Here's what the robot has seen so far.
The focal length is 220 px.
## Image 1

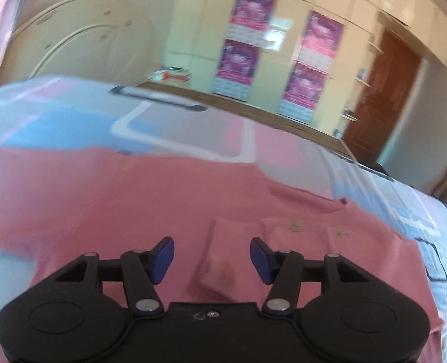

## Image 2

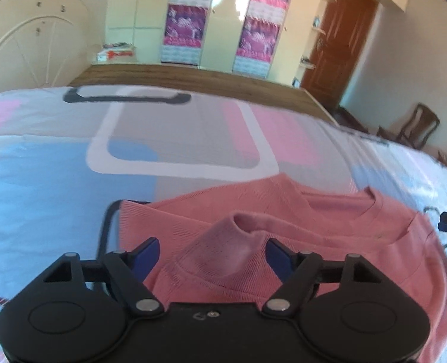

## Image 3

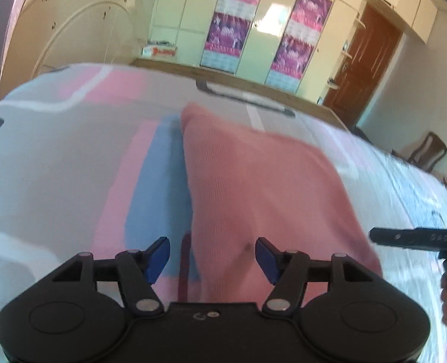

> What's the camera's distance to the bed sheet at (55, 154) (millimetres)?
223
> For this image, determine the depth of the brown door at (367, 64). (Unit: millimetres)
2510
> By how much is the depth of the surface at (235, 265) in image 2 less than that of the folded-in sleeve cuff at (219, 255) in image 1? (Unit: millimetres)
37
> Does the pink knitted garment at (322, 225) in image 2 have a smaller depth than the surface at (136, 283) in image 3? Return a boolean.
false
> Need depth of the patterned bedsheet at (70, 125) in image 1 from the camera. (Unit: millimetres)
311
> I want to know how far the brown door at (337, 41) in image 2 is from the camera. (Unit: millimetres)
2383
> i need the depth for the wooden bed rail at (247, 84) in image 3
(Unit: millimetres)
1776
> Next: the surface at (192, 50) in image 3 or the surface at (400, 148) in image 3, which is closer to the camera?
surface at (192, 50) in image 3
